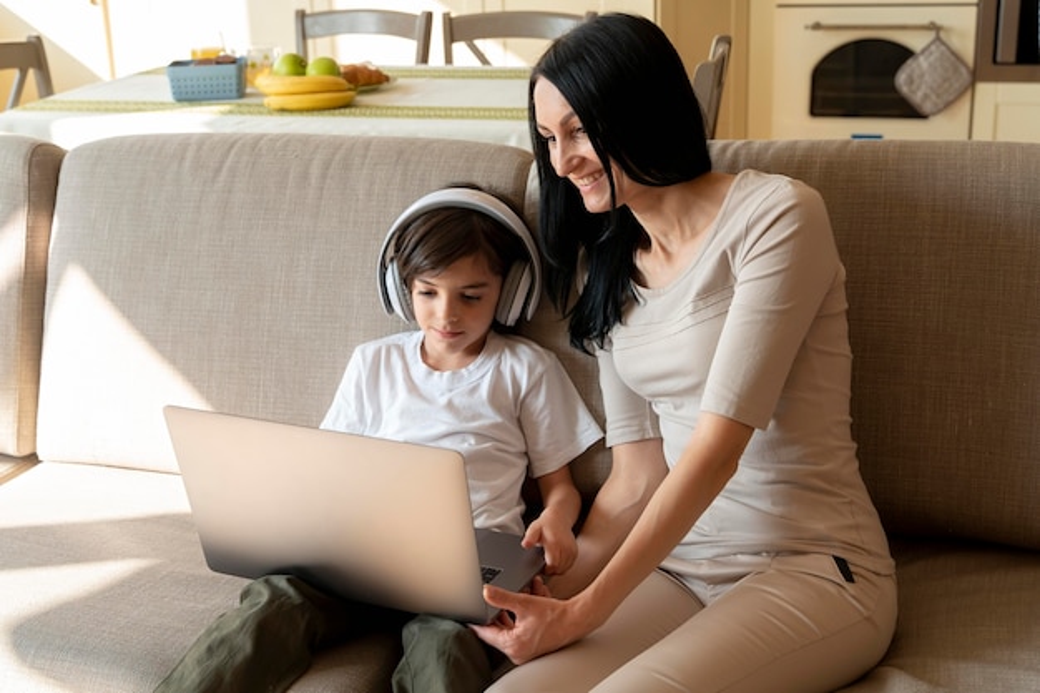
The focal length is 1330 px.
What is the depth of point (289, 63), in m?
3.230
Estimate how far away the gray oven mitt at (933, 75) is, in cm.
450.0
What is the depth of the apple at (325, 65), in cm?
321.7
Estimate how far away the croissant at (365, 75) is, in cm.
331.2
